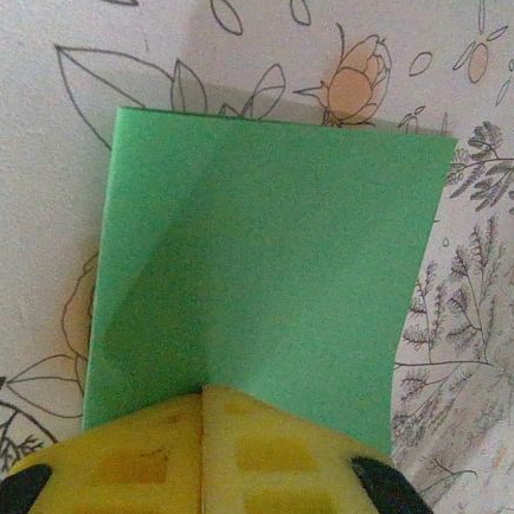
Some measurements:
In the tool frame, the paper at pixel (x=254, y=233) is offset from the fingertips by 10 millimeters right, 36 millimeters up and 8 millimeters forward.
